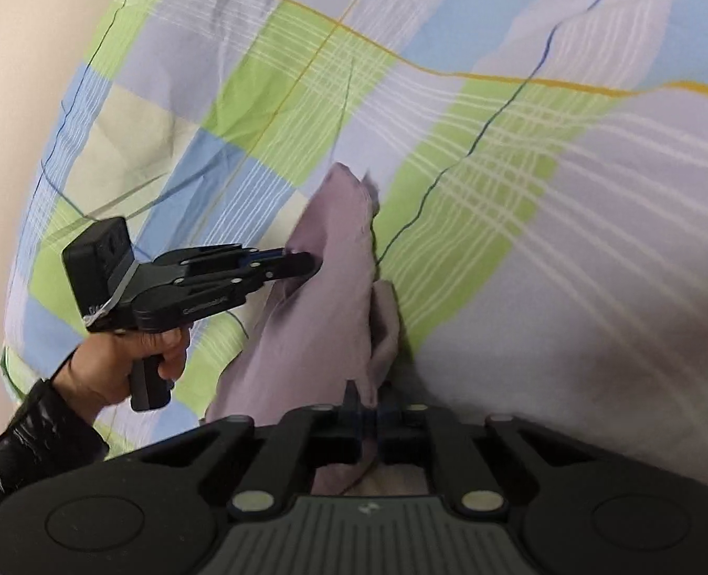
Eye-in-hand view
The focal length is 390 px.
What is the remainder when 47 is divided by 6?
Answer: The remainder is 5.
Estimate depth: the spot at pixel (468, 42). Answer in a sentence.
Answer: The camera is separated from the spot at pixel (468, 42) by 252 mm.
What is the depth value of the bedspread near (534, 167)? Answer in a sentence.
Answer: The estimated depth of the bedspread near (534, 167) from the camera is 134 mm.
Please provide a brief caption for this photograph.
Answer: Two grippers handling a fabric item
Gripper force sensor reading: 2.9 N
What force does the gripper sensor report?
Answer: The gripper sensor reports a force of 2.9 N.
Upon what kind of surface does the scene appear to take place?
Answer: The scene takes place on a patterned sheet with blue, green and pale patches.
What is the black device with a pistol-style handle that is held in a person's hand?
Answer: A hand-held gripper
